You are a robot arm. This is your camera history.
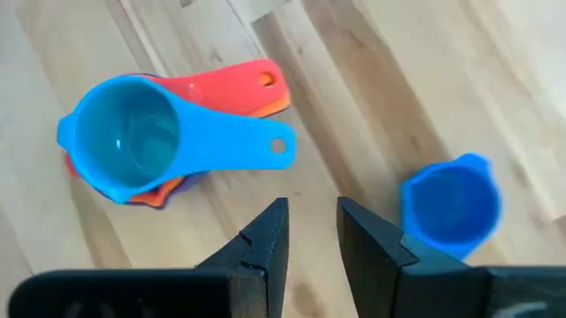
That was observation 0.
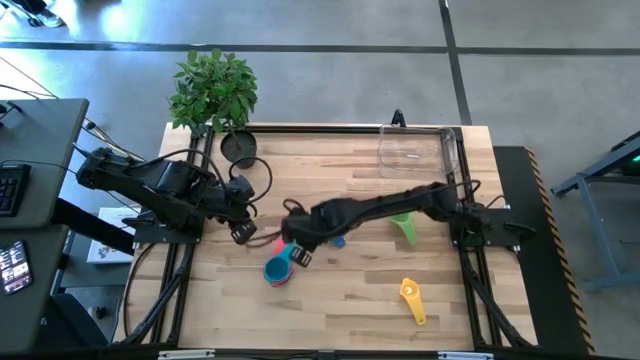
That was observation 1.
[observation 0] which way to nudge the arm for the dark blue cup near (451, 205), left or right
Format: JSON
{"result": "right"}

